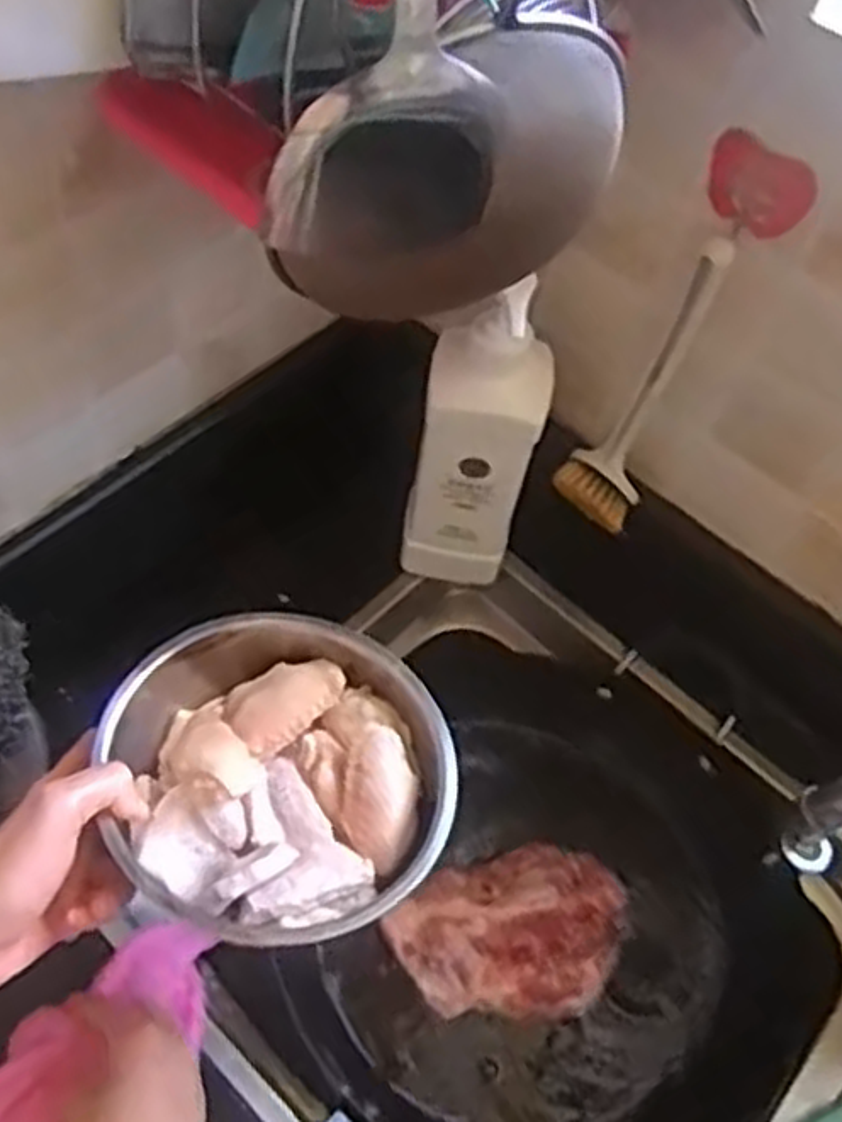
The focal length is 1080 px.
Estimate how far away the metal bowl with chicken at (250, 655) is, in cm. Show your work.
Edge pixels: (92, 760), (458, 762)
True span parallel to the image plane ≈ 18.4 cm
Span in pixels = √((458 − 92)² + (762 − 760)²) = 366 px
Distance from the camera = focal length × true span / span in pixels = 1080 × 18.4 / 366 = 54.3 cm
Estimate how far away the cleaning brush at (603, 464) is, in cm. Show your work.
Edge pixels: (735, 236), (563, 498)
True span parallel to the image plane ≈ 20.5 cm
Span in pixels = √((735 − 563)² + (498 − 236)²) = 313 px
Distance from the camera = focal length × true span / span in pixels = 1080 × 20.5 / 313 = 70.7 cm
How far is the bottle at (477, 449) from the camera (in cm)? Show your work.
Edge pixels: (518, 282), (473, 584)
True span parallel to the image plane ≈ 21.4 cm
Span in pixels = √((518 − 473)² + (584 − 282)²) = 305 px
Distance from the camera = focal length × true span / span in pixels = 1080 × 21.4 / 305 = 75.8 cm
